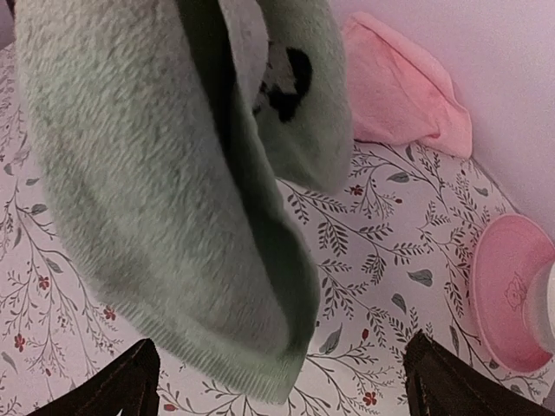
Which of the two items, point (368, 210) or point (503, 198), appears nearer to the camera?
point (368, 210)

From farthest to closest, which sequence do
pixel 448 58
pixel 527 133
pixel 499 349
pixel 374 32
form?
pixel 374 32
pixel 448 58
pixel 527 133
pixel 499 349

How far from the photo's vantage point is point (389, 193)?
1.034 feet

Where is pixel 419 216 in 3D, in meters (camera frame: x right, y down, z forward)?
(0.158, 0.011, 0.307)

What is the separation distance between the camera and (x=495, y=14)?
23.0cm

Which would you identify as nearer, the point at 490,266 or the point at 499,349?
the point at 499,349

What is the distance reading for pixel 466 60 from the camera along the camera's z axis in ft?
0.980

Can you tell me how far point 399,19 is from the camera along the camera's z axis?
0.340 meters

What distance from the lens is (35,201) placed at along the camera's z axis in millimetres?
265

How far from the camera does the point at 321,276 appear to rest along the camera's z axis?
269 mm

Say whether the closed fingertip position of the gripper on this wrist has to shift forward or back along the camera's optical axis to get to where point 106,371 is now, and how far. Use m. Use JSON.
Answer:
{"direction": "back", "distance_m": 0.027}

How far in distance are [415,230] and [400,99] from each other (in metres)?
0.175

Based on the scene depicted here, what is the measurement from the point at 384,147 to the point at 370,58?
138 millimetres

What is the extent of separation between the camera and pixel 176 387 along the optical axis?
212mm

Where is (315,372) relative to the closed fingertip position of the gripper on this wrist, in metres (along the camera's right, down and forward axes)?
(0.031, 0.094, 0.137)

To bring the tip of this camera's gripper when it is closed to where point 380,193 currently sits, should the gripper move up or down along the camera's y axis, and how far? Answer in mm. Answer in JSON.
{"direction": "up", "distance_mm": 66}

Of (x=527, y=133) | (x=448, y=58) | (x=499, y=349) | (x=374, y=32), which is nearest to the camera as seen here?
(x=499, y=349)

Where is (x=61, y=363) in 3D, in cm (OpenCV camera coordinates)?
(-20.9, 15.1, 20.2)

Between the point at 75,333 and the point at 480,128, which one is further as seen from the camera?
the point at 480,128

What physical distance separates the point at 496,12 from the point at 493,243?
27.9cm

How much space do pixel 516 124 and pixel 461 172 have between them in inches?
4.08

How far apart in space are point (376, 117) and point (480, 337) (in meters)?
0.279

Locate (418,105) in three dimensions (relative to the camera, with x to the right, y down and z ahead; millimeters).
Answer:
(190, -138, 357)

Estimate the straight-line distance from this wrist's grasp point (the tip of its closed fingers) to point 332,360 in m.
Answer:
0.173

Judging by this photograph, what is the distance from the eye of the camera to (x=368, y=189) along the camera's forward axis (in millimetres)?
314

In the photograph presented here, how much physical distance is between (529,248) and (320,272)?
0.294 meters

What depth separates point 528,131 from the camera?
0.277 metres
